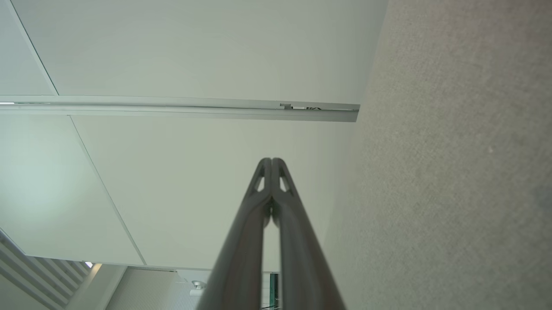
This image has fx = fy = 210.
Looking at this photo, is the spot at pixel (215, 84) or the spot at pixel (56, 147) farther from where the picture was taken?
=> As for the spot at pixel (215, 84) and the spot at pixel (56, 147), the farther away is the spot at pixel (56, 147).
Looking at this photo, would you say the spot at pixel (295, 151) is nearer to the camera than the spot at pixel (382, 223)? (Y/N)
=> N
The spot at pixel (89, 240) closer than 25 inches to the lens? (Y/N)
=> N
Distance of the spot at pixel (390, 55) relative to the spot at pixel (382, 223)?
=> The spot at pixel (382, 223) and the spot at pixel (390, 55) are 8.6 inches apart.
